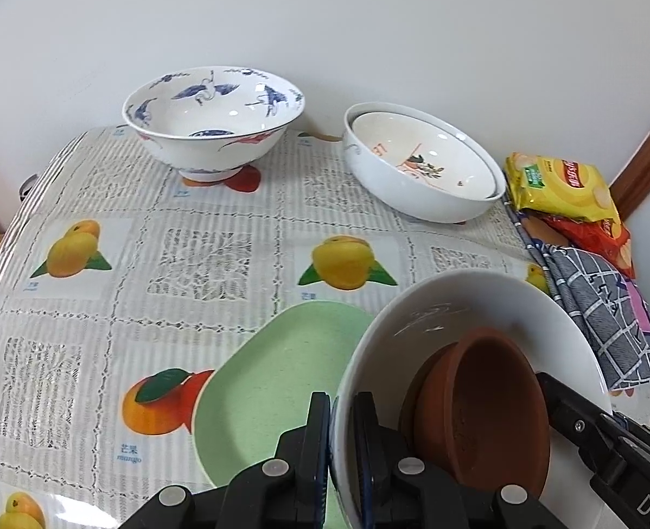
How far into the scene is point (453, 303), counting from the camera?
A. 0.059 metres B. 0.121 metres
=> B
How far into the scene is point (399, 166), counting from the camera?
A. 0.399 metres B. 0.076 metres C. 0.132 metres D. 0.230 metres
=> A
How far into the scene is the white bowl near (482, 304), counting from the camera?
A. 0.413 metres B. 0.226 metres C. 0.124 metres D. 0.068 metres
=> C
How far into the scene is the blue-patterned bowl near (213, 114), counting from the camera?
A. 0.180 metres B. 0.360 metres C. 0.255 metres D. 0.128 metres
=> B
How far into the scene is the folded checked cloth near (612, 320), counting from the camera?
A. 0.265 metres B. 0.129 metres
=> A
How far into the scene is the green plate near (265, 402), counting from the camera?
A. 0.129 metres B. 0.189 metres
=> B
